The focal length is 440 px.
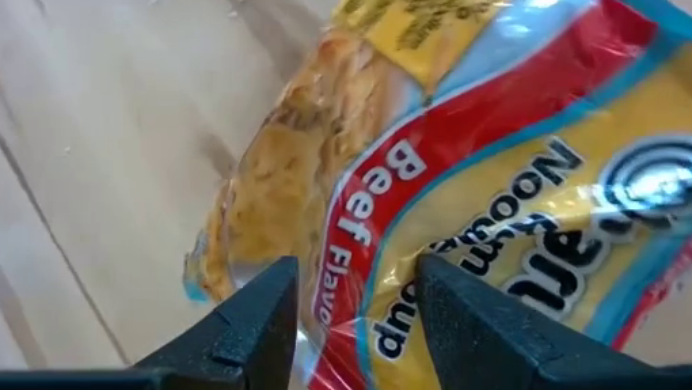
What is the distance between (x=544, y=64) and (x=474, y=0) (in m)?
0.021

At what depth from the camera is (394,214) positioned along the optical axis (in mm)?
106

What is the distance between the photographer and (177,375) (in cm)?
3.5

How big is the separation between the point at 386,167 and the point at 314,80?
29 millimetres

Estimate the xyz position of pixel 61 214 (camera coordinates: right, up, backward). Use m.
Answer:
(-0.120, -0.008, -0.179)

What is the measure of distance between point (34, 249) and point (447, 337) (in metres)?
0.181

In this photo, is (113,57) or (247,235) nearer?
(247,235)

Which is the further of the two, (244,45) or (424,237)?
(244,45)

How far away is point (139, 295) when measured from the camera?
0.546 ft

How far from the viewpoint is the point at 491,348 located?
73 millimetres

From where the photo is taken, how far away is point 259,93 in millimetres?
157

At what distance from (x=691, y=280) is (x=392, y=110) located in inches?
3.64

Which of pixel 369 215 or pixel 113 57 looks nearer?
pixel 369 215

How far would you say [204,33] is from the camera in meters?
0.164

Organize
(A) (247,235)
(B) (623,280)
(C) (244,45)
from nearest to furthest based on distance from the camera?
(B) (623,280), (A) (247,235), (C) (244,45)

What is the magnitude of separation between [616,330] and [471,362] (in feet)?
0.137

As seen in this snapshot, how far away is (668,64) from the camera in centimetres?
9.2

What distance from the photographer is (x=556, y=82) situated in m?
0.097

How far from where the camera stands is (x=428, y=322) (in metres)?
0.100

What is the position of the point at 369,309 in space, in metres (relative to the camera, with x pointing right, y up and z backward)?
(0.006, -0.028, -0.106)

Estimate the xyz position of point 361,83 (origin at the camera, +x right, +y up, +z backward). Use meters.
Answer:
(0.004, 0.027, -0.106)

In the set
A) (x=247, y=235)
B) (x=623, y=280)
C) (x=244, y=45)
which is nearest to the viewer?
(x=623, y=280)

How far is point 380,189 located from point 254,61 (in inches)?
3.20
